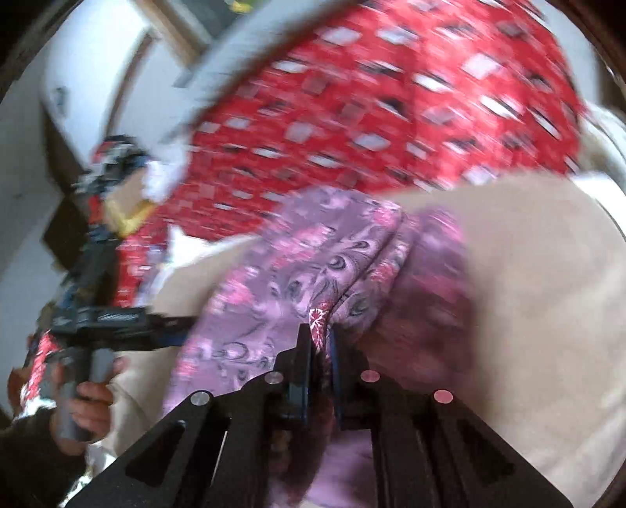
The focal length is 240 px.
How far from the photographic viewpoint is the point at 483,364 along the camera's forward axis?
11.3 centimetres

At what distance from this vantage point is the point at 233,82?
300 mm

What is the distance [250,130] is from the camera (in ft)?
1.21

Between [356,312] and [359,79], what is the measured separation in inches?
12.15

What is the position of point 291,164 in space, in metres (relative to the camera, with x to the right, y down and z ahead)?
(-0.045, -0.183, 0.398)

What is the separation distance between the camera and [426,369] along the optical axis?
0.378 ft

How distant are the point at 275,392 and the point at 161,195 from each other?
84.4cm

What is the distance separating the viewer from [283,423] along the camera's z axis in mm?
64

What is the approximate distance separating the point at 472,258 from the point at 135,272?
3.808ft

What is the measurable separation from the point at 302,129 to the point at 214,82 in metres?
0.18

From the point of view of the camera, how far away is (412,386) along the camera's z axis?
11.3 cm

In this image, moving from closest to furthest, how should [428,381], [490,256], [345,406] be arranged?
1. [345,406]
2. [428,381]
3. [490,256]

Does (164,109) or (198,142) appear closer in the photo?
(198,142)

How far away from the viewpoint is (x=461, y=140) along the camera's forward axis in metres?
0.26

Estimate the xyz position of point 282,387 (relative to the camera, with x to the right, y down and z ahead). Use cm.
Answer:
(-1.1, 3.9, 7.2)

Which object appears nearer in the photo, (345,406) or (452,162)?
(345,406)

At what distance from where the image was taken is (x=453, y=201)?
8.68 inches

